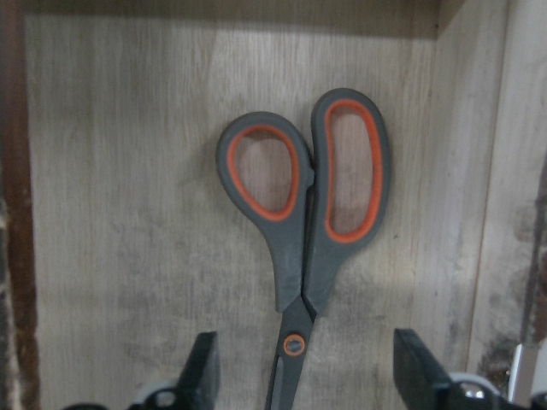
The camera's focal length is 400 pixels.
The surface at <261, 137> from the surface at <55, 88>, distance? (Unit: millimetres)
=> roughly 93 mm
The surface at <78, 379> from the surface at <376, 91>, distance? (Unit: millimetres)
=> roughly 200 mm
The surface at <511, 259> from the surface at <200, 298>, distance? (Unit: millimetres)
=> roughly 133 mm
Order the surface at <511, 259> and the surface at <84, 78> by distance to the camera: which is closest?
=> the surface at <511, 259>
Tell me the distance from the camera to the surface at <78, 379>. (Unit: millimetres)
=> roughly 197 mm
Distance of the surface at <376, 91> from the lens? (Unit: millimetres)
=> roughly 178 mm
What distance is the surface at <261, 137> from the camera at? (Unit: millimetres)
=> roughly 180 mm
